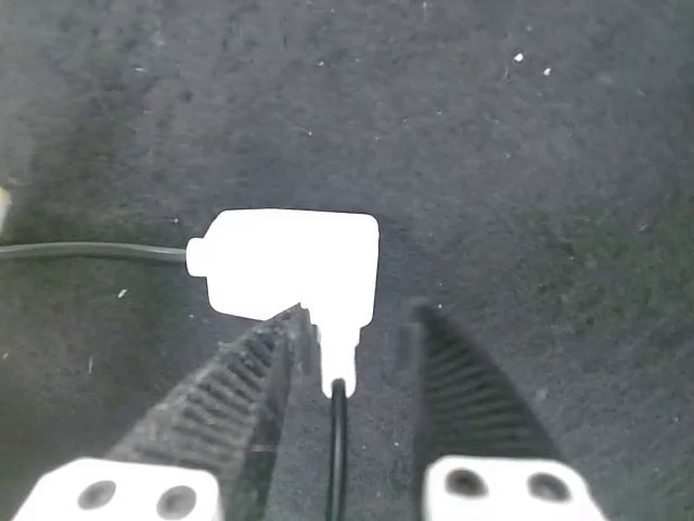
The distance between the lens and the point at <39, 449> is 0.190 m.
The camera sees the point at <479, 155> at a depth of 0.144 m.
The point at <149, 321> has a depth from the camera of 0.168 m.
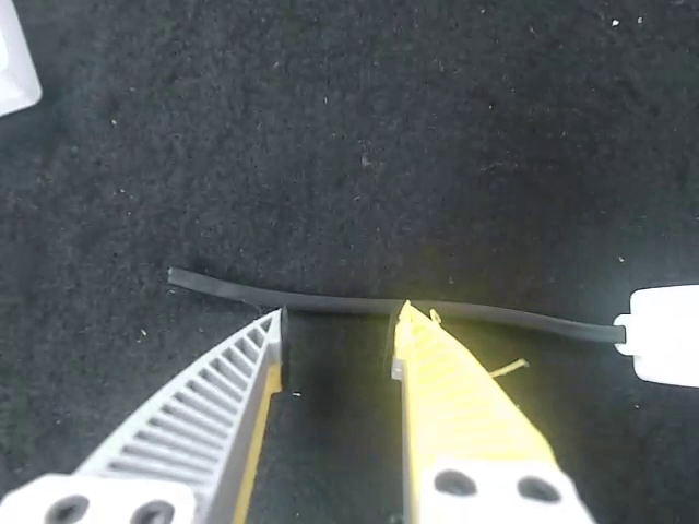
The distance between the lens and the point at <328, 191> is 0.148 m.
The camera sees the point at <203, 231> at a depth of 0.143 m.
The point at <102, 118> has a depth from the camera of 0.145 m.
